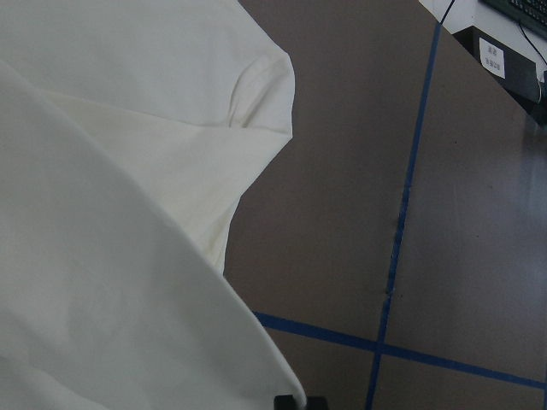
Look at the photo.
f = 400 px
Q1. depth check: point column 398, row 285 beyond point column 80, row 336? True or false?
A1. True

Q2. camera to point column 19, row 84 distance pls
No need to be exact.
A2. 23cm

Q3. Depth of point column 432, row 206 from the viewer? No need to be exact.
A3. 47cm

Q4. Looking at this photo, what's the depth of point column 85, row 359? No need to be exact.
A4. 21cm

